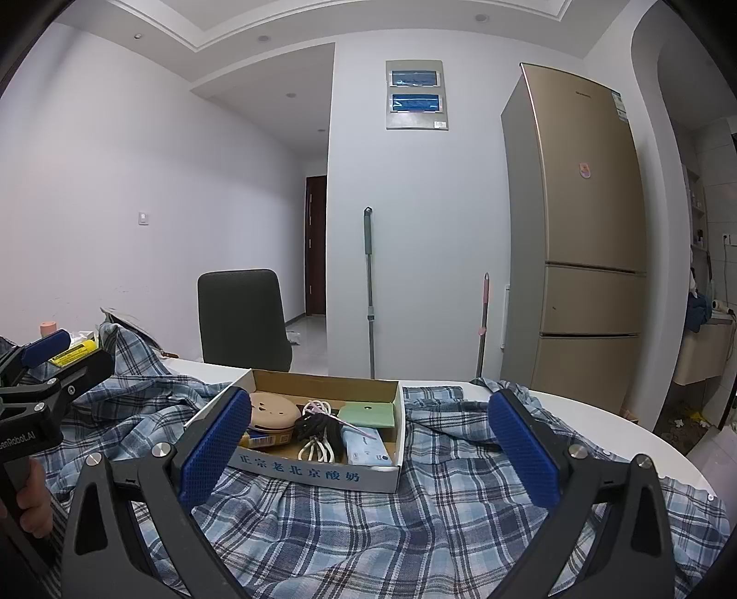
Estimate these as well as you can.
Which object has the greater depth, the point at (323,425) or the point at (546,307)?
the point at (546,307)
Given 600 millimetres, is the point at (506,264) nearer the camera than that?
no
Work out how far the point at (206,259) is from the point at (323,425). Answer in millimetres.
2356 millimetres
